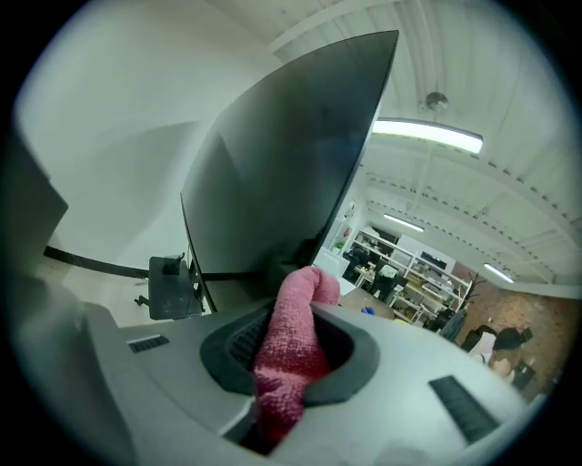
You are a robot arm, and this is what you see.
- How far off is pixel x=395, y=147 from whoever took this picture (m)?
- 1.54m.
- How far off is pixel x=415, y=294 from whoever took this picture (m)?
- 2.74m.
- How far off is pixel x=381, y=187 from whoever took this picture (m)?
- 3.01m.
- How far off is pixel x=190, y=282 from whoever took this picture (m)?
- 0.68m.
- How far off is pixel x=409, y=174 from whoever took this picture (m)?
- 2.02m.
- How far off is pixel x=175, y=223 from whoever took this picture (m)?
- 1.03m.
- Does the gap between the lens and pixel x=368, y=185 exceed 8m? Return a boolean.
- False
